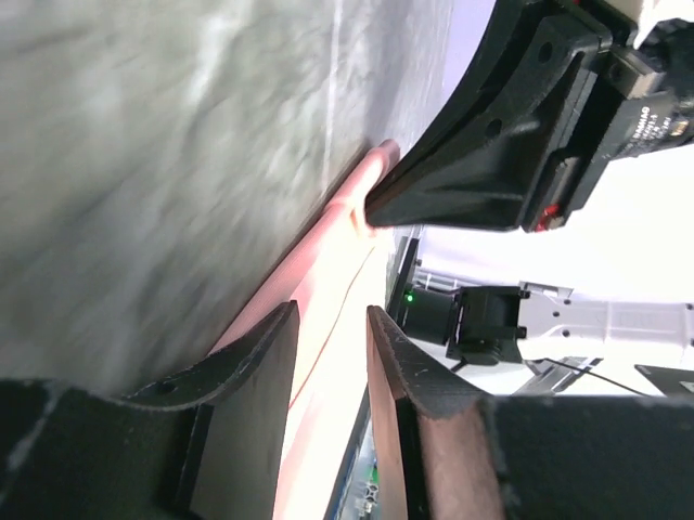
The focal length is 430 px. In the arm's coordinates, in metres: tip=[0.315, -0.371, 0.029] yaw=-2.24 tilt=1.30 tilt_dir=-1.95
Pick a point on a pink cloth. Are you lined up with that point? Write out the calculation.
Pink cloth: pixel (333, 273)
Going straight down, the gripper lands at: (285, 304)
Offset right in the image ≈ 0.044 m
Offset up in the image ≈ -0.016 m (measured parallel to the ground, though from here the point appears above the landing spot)
Image right, in the arm's axes = (cos(yaw), sin(yaw)) = (cos(-2.24), sin(-2.24)) = (-0.620, -0.784)
Image up, in the arm's axes = (-sin(yaw), cos(yaw)) = (0.784, -0.620)
Move = offset right × image right + offset up × image up = 0.044 × (-0.620, -0.784) + (-0.016) × (0.784, -0.620) = (-0.040, -0.025) m
Target = tip + move = (0.315, -0.371) + (-0.040, -0.025) = (0.275, -0.396) m
Length of the move = √((-0.040)² + (-0.025)²) = 0.047 m
Lined up (within 0.02 m)? 0.047 ≥ 0.02, so no
